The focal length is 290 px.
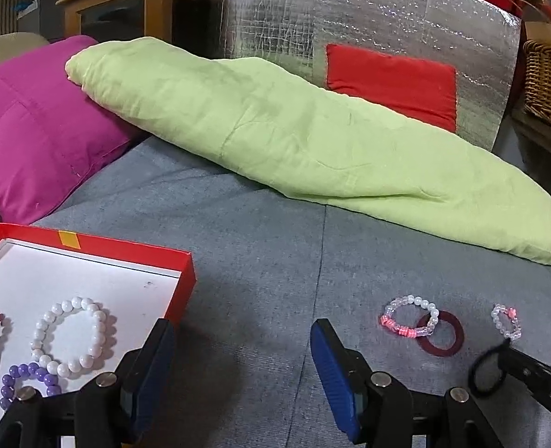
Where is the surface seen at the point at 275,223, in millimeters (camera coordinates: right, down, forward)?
(0, 0, 302)

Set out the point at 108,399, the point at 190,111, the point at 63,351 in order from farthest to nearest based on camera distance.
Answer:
the point at 190,111 > the point at 63,351 > the point at 108,399

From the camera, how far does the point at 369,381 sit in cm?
7.4

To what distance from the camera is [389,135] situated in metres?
0.371

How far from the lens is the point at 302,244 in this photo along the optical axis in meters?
0.278

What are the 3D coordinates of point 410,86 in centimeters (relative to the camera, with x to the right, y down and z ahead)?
(39.3, -39.7, 68.2)

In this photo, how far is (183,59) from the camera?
13.65 inches

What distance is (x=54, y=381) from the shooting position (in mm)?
117

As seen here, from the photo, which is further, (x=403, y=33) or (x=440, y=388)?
(x=403, y=33)

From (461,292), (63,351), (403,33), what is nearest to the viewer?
(63,351)

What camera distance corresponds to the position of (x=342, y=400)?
73mm

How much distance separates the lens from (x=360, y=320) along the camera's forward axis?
21.2 centimetres

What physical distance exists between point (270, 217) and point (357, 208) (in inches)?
4.39

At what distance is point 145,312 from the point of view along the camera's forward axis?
0.585ft

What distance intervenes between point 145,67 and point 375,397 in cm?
39.5

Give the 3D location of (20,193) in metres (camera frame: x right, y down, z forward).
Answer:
(-0.311, -0.048, 0.244)

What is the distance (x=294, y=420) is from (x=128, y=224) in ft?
0.792

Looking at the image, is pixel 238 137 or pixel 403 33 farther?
pixel 403 33

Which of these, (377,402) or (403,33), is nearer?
(377,402)

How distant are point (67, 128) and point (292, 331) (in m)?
0.381

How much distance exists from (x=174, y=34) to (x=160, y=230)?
71.2 centimetres

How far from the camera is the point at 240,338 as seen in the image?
0.187 meters

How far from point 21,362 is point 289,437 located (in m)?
0.194
